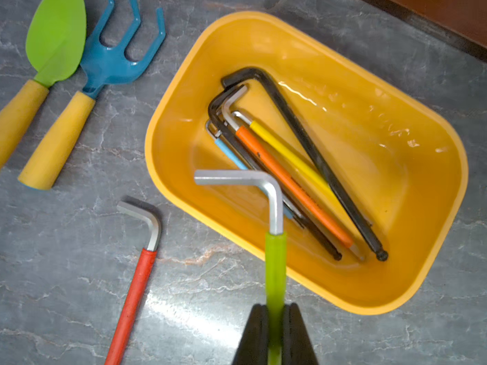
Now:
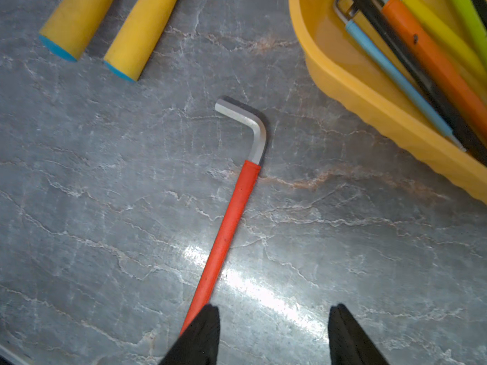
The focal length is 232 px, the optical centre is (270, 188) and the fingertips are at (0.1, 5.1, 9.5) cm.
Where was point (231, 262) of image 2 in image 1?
[138, 332]
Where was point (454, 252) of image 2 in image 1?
[307, 301]
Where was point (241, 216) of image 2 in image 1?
[143, 293]
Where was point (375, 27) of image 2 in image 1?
[232, 145]
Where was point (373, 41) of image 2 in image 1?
[234, 152]
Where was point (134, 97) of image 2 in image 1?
[50, 200]
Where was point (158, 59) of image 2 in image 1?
[70, 169]
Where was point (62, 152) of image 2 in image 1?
out of view
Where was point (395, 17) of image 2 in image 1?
[244, 140]
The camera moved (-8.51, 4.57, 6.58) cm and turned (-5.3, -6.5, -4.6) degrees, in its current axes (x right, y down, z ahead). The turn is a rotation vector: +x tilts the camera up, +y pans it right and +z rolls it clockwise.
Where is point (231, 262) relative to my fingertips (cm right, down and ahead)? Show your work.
Match in image 1: (138, 332)
Lens distortion: small
With the camera's turn undone = (138, 332) rotated by (5.3, 6.5, 4.6) degrees = (167, 288)
Shift in x = 167 − 231 = -64 px
Pixels from centre = 167 − 270 = -103 px
Depth = (focal length × move right − pixels from centre × move ahead) ÷ shift = (232 × (-8.51) − (-103) × 6.58) ÷ (-64) = (-1974.32 − (-677.74)) ÷ (-64) = -1296.58 ÷ (-64) = 20.3 cm
Right of the camera ≈ -3.3 cm
Down from the camera ≈ 6.0 cm
From the fingertips = (right, down, depth) − fingertips = (-3.3, 6.0, 20.3) − (0.1, 5.1, 9.5) = (-3.4, 0.9, 10.8) cm
If I closed now, would that point be between the fingertips? no
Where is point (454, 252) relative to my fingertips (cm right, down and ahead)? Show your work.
Match in image 1: (307, 301)
Lens distortion: small
With the camera's turn undone = (307, 301) rotated by (5.3, 6.5, 4.6) degrees = (324, 281)
Shift in x = 324 − 454 = -130 px
Pixels from centre = 324 − 270 = 54 px
Depth = (focal length × move right − pixels from centre × move ahead) ÷ shift = (232 × (-8.51) − 54 × 6.58) ÷ (-130) = (-1974.32 − 355.32) ÷ (-130) = -2329.64 ÷ (-130) = 17.9 cm
Right of the camera ≈ 14.3 cm
Down from the camera ≈ 4.6 cm
From the fingertips = (right, down, depth) − fingertips = (14.3, 4.6, 17.9) − (0.1, 5.1, 9.5) = (14.2, -0.5, 8.4) cm
If I closed now, would that point be between the fingertips? no
